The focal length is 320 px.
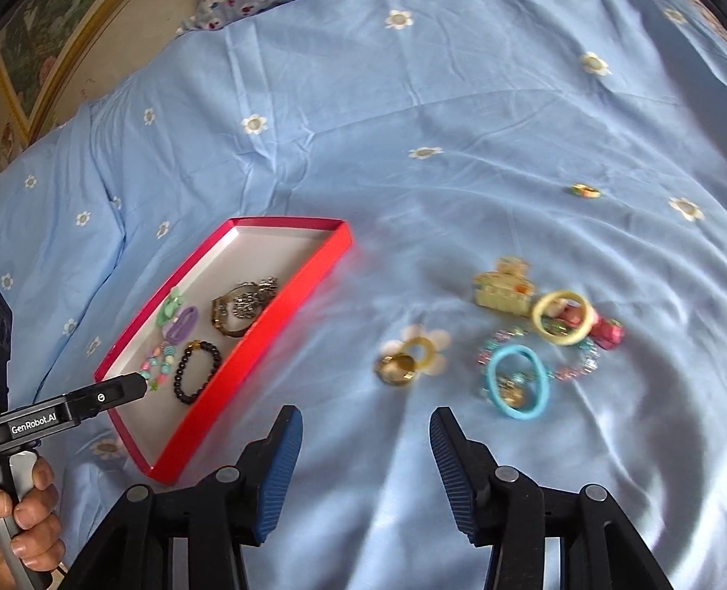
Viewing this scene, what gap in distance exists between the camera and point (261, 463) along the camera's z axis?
77mm

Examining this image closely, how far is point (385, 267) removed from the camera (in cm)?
26.7

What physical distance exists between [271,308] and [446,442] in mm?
188

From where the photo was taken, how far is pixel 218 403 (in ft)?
0.69

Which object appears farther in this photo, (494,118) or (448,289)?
(494,118)

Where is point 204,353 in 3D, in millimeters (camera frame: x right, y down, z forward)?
(-151, 52, 273)

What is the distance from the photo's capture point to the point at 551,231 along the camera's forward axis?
0.22 metres

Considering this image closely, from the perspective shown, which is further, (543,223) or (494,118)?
(494,118)

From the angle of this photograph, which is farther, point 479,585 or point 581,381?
point 581,381

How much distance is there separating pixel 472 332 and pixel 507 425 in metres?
0.07

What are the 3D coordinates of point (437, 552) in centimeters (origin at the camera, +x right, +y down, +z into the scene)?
(3.3, 11.0, 10.3)

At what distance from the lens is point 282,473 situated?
0.08m

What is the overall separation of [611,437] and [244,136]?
0.64 metres

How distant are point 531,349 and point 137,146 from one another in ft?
2.90

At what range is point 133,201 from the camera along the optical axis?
26.29 inches

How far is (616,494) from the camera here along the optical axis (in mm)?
90

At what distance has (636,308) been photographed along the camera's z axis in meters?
0.15
